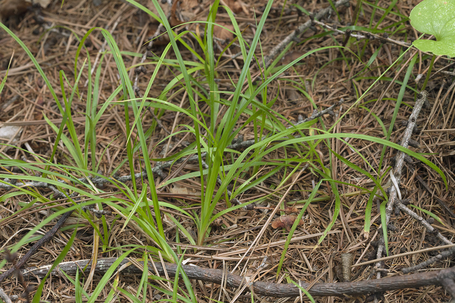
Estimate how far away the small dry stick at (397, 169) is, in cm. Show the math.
Endpoints: (426, 90), (382, 228)
True span ≈ 13.3 cm
Apparent span = sqrt((426 - 382)^2 + (228 - 90)^2) = 145 px
Focal length ≈ 1170 px
Depth = focal length * true span / apparent span = 1170 * 13.3 / 145 = 107.3 cm
